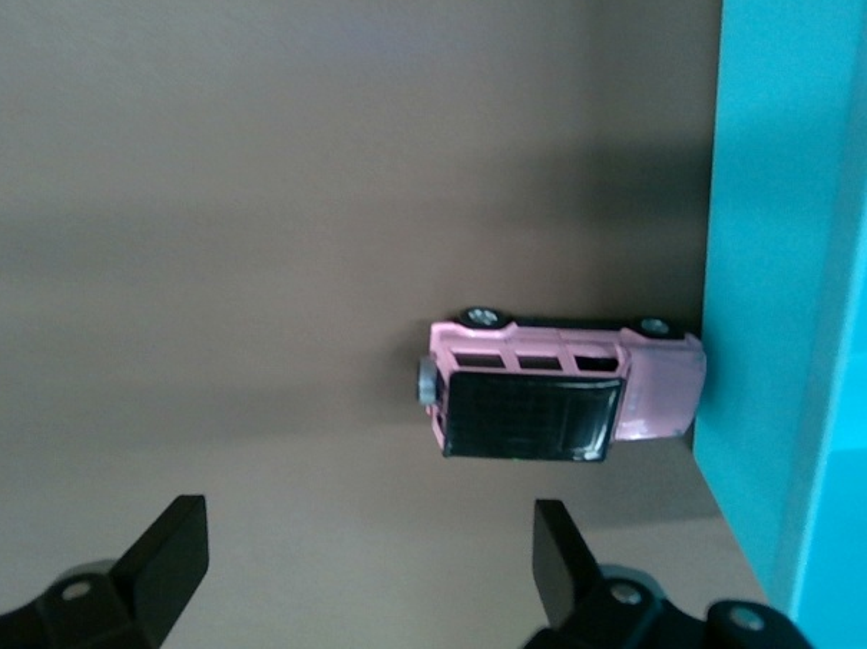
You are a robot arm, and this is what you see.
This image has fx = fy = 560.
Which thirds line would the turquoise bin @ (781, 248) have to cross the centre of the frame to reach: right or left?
left
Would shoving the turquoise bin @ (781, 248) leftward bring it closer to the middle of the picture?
yes
